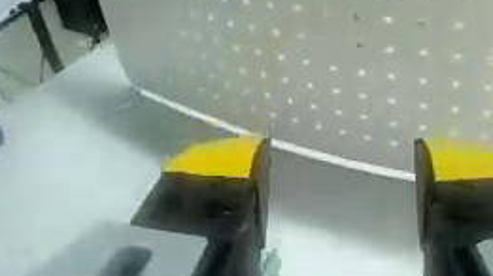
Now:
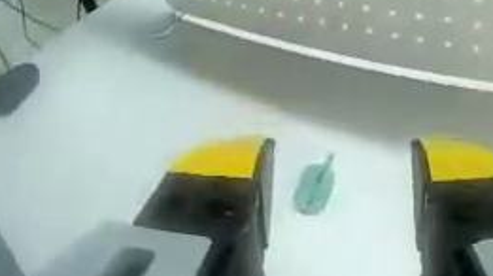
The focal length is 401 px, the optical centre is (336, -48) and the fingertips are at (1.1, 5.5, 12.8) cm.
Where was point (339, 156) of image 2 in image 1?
[285, 245]
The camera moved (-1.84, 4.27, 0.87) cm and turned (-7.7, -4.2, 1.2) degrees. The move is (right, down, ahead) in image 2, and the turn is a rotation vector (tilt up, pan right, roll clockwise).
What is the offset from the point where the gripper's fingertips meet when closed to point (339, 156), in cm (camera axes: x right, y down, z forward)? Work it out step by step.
In image 1: (285, 245)
Lens distortion: too large to triangulate
Depth by eye ≈ 30.0 cm
Right of the camera ≈ 0.2 cm
Down from the camera ≈ 16.9 cm
Offset = (right, down, depth) - fingertips = (0.2, 16.9, 30.0) - (1.1, 5.5, 12.8) = (-0.9, 11.4, 17.2) cm
Is that point where the fingertips would close? no
